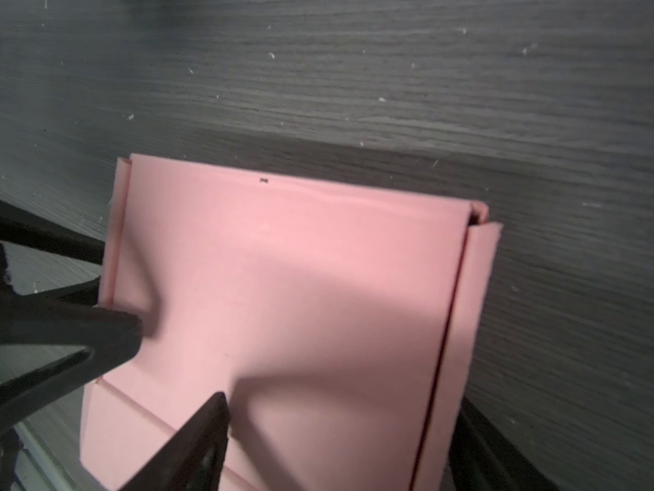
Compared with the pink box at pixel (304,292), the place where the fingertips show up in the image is lower.
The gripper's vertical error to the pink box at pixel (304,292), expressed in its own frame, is 1.5 in up.
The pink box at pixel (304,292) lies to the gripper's left.
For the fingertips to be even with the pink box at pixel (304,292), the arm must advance 0.3 in.
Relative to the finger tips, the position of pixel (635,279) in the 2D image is higher.
